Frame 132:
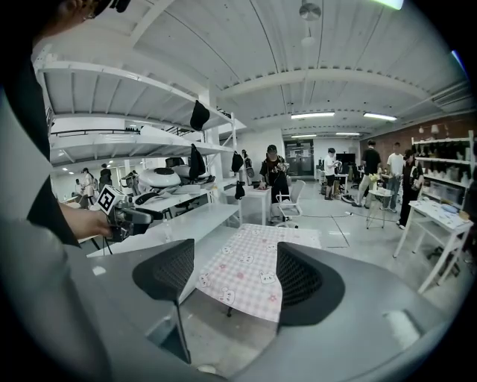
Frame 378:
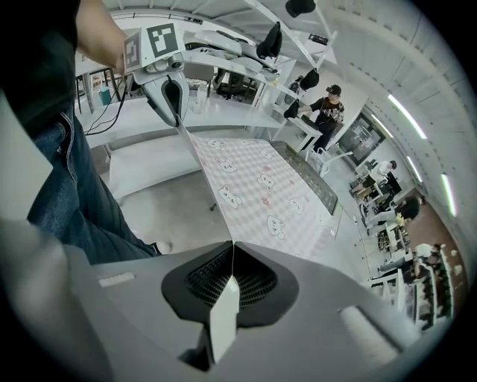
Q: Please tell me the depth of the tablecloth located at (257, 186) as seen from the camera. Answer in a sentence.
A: Looking through the camera, the tablecloth located at (257, 186) is about 45 centimetres away.
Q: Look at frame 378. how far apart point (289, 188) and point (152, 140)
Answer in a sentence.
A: The direct distance between point (289, 188) and point (152, 140) works out to 146 centimetres.
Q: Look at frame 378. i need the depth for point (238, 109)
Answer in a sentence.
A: Seen from the camera, point (238, 109) lies at a depth of 112 centimetres.
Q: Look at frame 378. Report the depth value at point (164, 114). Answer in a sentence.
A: Point (164, 114) is at a depth of 16 centimetres.
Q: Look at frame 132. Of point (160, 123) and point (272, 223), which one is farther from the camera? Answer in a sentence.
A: Between point (272, 223) and point (160, 123), the greater distance from the camera belongs to point (272, 223).
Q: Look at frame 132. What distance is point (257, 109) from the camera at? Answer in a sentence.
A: Relative to the camera, point (257, 109) sits at a depth of 296 centimetres.
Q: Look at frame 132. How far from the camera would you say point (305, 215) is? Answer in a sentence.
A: Point (305, 215) has a depth from the camera of 230 centimetres.
